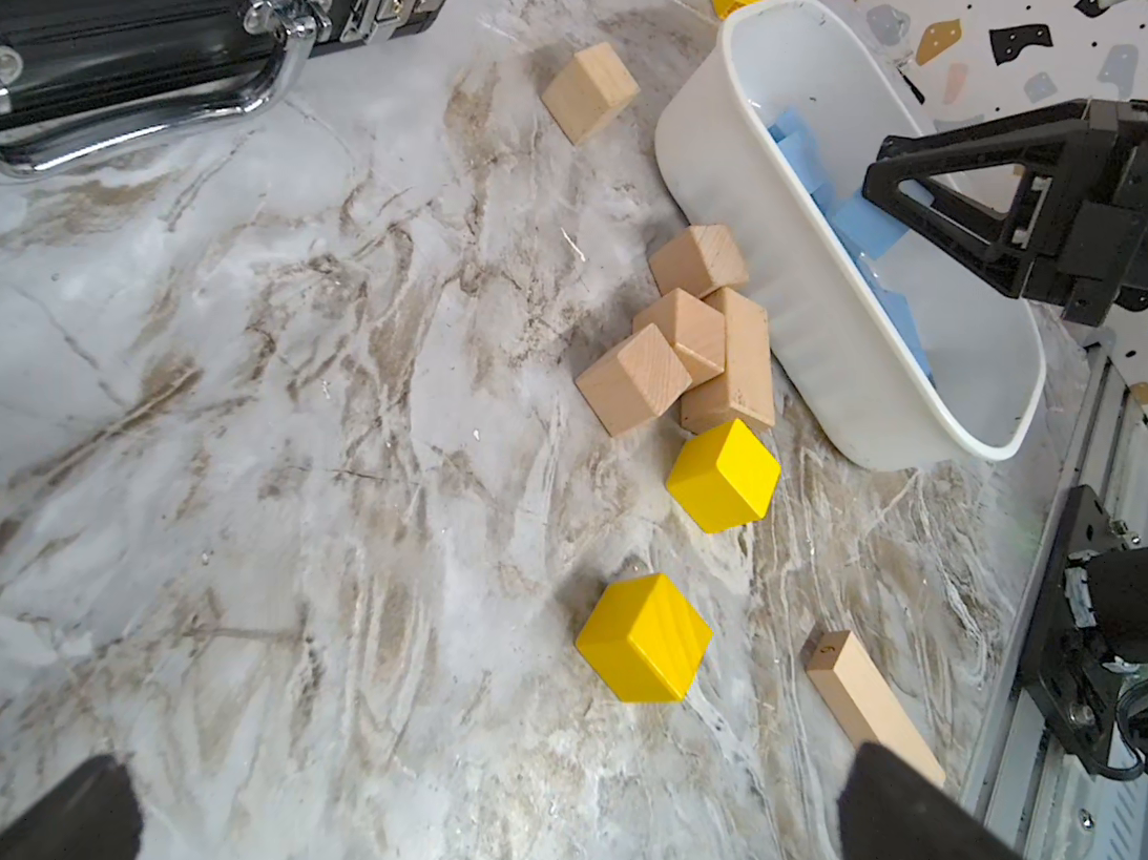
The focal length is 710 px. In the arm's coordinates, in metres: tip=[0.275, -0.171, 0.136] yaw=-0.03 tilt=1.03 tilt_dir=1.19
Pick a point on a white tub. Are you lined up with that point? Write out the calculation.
White tub: pixel (784, 59)
Going straight down, the gripper lands at: (259, 777)
Offset right in the picture ≈ 0.246 m
Offset up in the picture ≈ 0.357 m
Picture right, in the arm's axes = (cos(yaw), sin(yaw)) = (cos(-0.03), sin(-0.03)) = (1.000, -0.030)
Picture up, in the arm's axes = (-sin(yaw), cos(yaw)) = (0.030, 1.000)
Move = offset right × picture right + offset up × picture up = 0.246 × (1.000, -0.030) + 0.357 × (0.030, 1.000) = (0.257, 0.350) m
Target = tip + move = (0.275, -0.171) + (0.257, 0.350) = (0.532, 0.179) m
Distance to move = √(0.257² + 0.350²) = 0.434 m
Lined up (within 0.02 m)? 0.434 ≥ 0.02, so no
